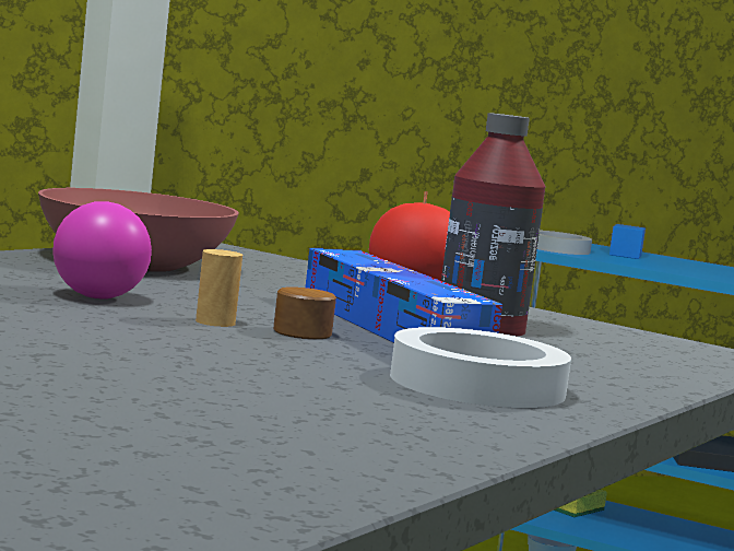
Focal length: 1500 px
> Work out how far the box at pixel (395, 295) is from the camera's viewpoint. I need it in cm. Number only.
99.8
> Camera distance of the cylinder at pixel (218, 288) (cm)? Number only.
98.0
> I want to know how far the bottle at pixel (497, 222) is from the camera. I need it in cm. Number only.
106.1
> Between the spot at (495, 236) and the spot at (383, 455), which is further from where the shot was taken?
spot at (495, 236)
